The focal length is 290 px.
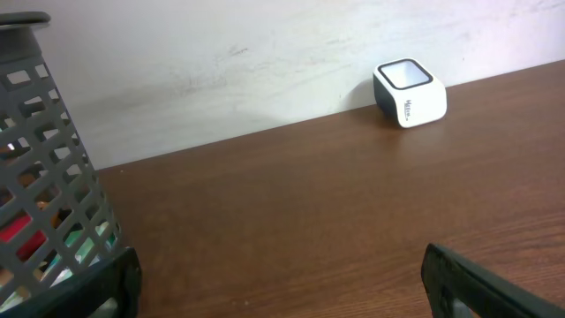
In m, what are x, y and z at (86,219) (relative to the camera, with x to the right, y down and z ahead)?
(-0.204, 0.062, 0.294)

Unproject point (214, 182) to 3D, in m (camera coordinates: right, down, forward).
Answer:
(-0.119, 0.039, 0.491)

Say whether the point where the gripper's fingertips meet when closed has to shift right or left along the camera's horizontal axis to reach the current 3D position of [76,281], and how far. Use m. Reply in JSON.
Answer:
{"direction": "left", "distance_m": 0.050}

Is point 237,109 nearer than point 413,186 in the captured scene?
No

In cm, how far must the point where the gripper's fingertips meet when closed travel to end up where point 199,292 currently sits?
25.0

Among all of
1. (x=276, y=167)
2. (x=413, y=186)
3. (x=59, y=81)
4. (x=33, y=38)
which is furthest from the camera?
(x=59, y=81)

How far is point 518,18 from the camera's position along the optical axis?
22.16 inches

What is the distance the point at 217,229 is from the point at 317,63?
381 mm

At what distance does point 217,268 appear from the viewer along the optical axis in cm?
32.7

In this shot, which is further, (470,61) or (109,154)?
(109,154)

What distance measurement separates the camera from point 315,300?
26.7cm

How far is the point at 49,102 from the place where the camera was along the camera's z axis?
26.0 centimetres

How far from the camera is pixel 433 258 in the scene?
89mm

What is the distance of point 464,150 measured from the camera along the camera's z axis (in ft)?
1.368

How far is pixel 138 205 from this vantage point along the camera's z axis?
48.2 cm

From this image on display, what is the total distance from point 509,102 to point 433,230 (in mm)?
363

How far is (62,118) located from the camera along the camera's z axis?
276mm

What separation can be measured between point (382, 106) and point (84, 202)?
1.658ft

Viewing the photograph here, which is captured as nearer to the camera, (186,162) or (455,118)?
(455,118)

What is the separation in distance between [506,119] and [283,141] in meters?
0.378

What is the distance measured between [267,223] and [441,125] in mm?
345

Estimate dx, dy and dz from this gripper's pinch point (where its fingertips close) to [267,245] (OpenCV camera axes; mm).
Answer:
(-17, 68, 246)

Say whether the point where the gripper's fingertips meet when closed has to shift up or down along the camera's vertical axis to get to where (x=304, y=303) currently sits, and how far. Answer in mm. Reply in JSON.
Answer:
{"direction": "down", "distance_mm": 101}

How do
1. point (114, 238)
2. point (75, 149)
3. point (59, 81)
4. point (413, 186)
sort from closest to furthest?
1. point (75, 149)
2. point (114, 238)
3. point (413, 186)
4. point (59, 81)

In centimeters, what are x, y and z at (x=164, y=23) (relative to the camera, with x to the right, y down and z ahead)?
(-21.9, -25.2, 52.6)

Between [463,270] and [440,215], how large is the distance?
27.9cm

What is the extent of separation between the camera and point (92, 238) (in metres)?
0.299
